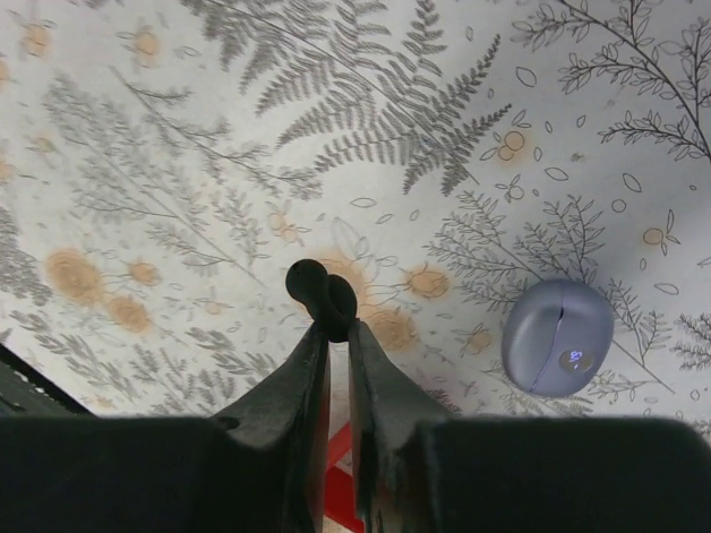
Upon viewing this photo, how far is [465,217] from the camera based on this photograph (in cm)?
24.1

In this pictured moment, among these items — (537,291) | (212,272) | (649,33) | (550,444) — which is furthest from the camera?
(212,272)

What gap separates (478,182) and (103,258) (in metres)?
0.228

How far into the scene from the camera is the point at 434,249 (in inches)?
9.92

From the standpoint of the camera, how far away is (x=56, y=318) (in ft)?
1.098

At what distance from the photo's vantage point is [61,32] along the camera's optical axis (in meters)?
0.237

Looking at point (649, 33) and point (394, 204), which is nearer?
point (649, 33)

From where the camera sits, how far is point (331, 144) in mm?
237

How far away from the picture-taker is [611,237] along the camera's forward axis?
23.1 cm

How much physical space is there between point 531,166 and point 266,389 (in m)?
0.177

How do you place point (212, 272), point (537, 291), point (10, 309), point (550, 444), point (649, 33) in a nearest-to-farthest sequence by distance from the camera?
point (550, 444)
point (649, 33)
point (537, 291)
point (212, 272)
point (10, 309)

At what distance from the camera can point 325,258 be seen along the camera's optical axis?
267 mm

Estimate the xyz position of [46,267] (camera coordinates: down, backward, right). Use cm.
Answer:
(0.1, -31.3, -20.2)

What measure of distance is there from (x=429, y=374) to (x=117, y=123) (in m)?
0.222

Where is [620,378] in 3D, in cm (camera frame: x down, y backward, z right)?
(6.0, -26.5, 14.3)

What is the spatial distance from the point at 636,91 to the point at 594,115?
0.017 m

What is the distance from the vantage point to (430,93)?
217 millimetres

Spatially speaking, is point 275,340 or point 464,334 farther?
point 275,340

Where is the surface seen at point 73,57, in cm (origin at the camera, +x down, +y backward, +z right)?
(-10.6, -24.2, -14.3)

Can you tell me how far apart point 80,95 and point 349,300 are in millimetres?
204

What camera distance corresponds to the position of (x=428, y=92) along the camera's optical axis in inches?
8.54

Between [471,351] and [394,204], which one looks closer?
[394,204]

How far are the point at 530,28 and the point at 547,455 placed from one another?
206 millimetres
